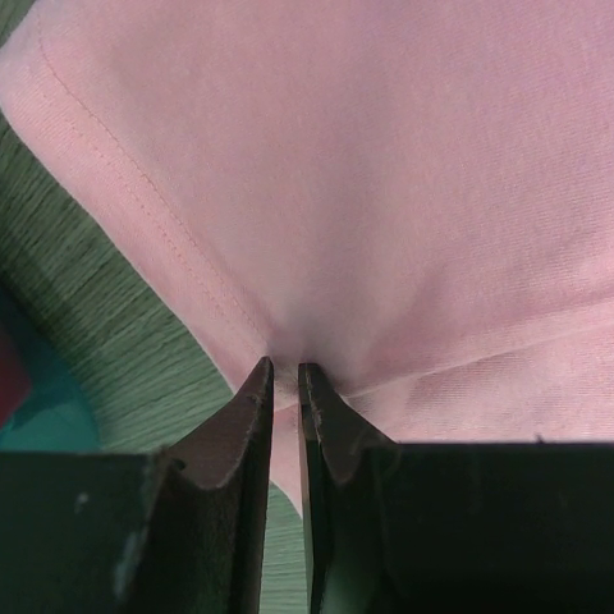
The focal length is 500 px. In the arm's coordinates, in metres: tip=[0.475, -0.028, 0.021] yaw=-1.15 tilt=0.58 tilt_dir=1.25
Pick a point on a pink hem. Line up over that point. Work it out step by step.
Pink hem: at (284, 369)
Spot straight below the gripper: (298, 359)
Offset right in the image ≈ -0.006 m
Offset up in the image ≈ -0.005 m
Image right, in the arm's axes = (cos(yaw), sin(yaw)) = (cos(-1.15), sin(-1.15)) = (0.408, -0.913)
Image up, in the arm's axes = (-sin(yaw), cos(yaw)) = (0.913, 0.408)
Move = offset right × image right + offset up × image up = -0.006 × (0.408, -0.913) + (-0.005) × (0.913, 0.408) = (-0.007, 0.003) m
Goal = tip + move = (0.475, -0.028) + (-0.007, 0.003) = (0.468, -0.025) m
Length of the move = √((-0.007)² + 0.003²) = 0.008 m
Lined up before moving (within 0.02 m)? 0.008 < 0.02, so yes
